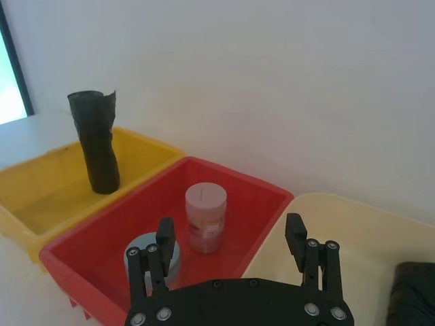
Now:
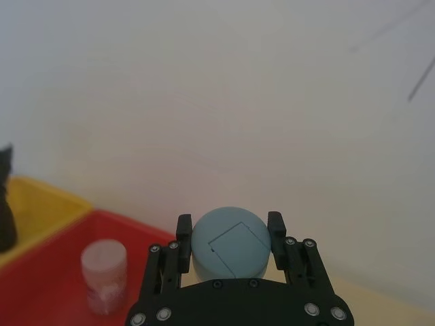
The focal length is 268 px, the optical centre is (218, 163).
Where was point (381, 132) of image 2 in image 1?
out of view
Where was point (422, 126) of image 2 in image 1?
out of view
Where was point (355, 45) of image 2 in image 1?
out of view
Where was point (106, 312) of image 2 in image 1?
[207, 249]
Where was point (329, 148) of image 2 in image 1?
out of view
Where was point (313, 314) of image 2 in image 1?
on the gripper
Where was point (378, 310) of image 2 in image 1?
out of view
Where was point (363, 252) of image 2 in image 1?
out of view
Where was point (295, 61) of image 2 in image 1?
out of view
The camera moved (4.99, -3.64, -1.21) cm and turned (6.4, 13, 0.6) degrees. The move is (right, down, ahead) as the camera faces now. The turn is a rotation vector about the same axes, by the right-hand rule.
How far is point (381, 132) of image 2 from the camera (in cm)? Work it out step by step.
In image 1: out of view, so can't triangulate
Depth by eye ≈ 29.9 cm
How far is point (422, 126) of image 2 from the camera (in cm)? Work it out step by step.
In image 1: out of view, so can't triangulate
Depth by eye ≈ 28.1 cm
